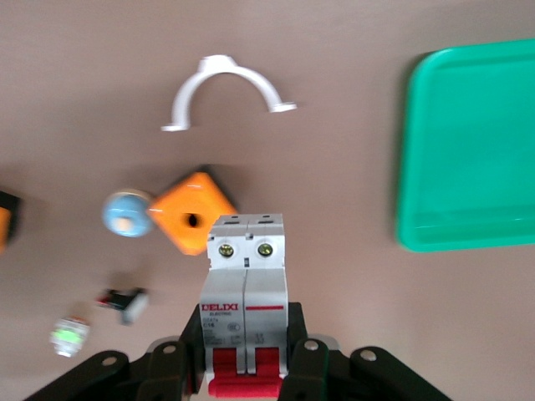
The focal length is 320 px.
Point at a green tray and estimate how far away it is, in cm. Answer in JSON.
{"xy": [466, 184], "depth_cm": 43.9}
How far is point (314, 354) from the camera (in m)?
0.111
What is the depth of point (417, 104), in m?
0.368
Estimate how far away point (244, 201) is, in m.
0.448
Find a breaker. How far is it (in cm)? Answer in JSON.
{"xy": [244, 296], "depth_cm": 13.5}
